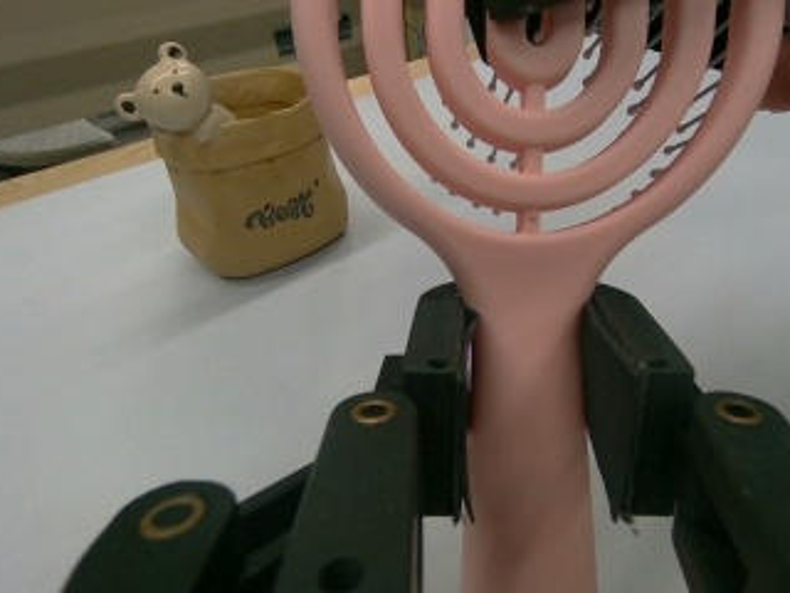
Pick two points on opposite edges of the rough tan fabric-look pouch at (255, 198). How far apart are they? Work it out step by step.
Actual size ≈ 9.7 cm
Opposite edges: (212, 83), (281, 266)
Size in pixels = √((281 − 212)² + (266 − 83)²) = 196 px
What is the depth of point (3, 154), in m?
1.52
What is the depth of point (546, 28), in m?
0.08
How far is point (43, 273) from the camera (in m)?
0.28
